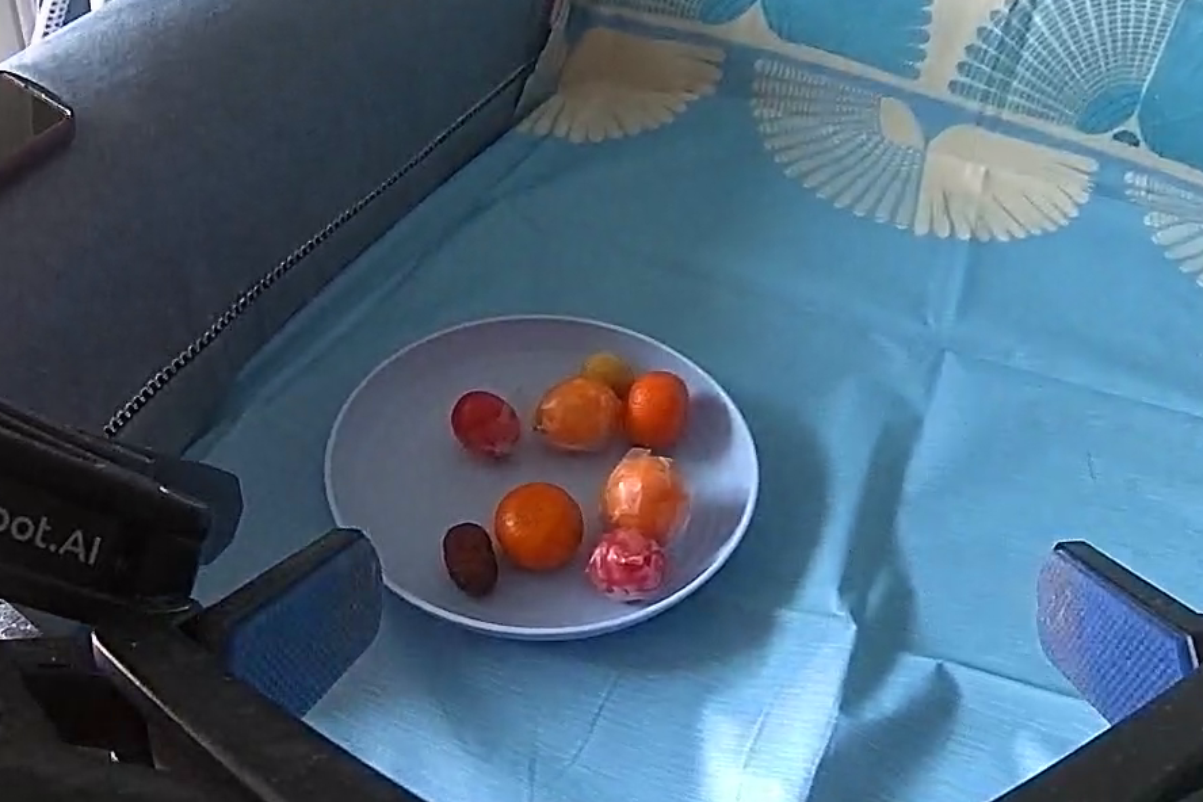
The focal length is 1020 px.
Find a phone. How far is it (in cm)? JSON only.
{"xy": [0, 122], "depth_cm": 36.8}
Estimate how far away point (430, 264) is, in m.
0.582
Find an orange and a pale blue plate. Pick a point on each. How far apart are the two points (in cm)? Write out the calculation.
Orange: at (534, 520), depth ~ 40.9 cm
Pale blue plate: at (398, 477), depth ~ 44.0 cm
Offset in the image plane ~ 6.9 cm
Depth offset = 44.0 - 40.9 = 3.1 cm
Total distance = sqrt(offset in the image plane**2 + depth offset**2) = sqrt(6.9**2 + 3.1**2) = 7.6 cm
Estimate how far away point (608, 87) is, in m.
0.766
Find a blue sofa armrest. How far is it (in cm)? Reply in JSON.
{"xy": [263, 104], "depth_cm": 48.8}
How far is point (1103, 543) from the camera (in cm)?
46.1
